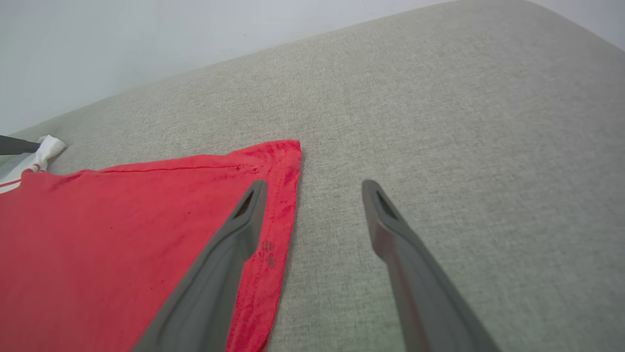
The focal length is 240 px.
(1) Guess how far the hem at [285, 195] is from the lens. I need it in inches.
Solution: 6 inches.
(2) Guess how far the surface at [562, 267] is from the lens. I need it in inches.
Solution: 4 inches.
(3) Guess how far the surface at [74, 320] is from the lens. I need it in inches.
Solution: 5 inches.
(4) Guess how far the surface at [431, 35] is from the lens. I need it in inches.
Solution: 9 inches.
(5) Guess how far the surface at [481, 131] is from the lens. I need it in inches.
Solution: 6 inches.
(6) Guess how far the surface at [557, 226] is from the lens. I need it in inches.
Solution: 4 inches.
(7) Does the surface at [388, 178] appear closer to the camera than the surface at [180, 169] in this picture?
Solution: Yes.
